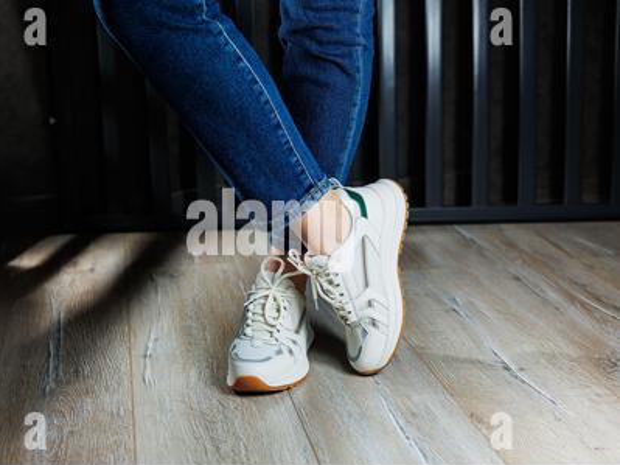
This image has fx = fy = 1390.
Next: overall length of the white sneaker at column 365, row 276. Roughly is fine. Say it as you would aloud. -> twenty-six centimetres
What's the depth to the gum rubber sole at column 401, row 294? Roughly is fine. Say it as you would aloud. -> one hundred ninety-three centimetres
